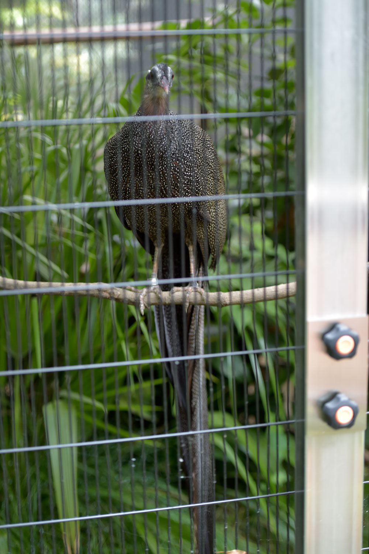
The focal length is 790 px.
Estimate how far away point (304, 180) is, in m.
1.06
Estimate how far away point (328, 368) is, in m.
1.07
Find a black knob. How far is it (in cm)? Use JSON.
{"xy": [341, 341], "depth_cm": 106.3}
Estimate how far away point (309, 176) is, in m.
1.05
